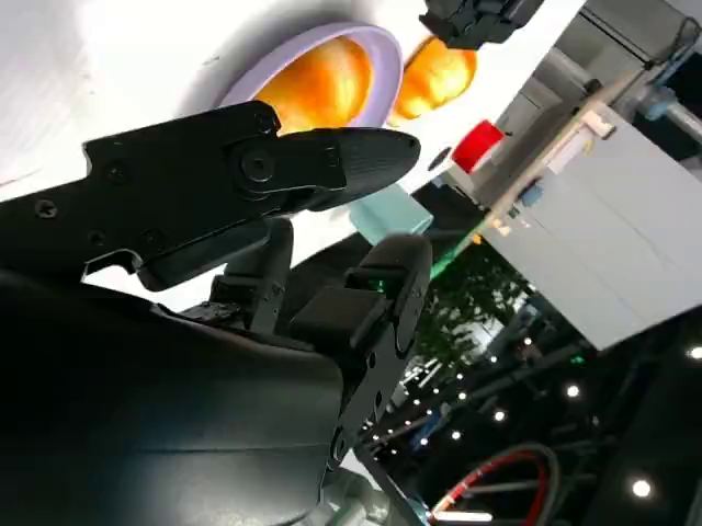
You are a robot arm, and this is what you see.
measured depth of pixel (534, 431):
3.98 m
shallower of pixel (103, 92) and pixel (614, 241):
pixel (103, 92)
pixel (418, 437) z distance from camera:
4.45 m
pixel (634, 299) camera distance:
2.14 m
